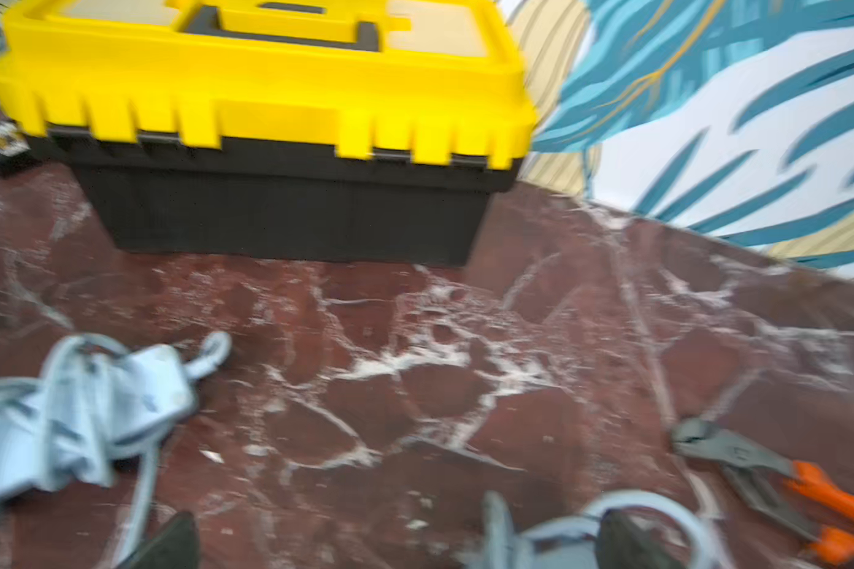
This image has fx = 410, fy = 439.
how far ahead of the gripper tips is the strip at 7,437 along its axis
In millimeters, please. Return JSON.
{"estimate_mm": 107}

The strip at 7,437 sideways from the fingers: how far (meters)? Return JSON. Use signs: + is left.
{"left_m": 0.22}

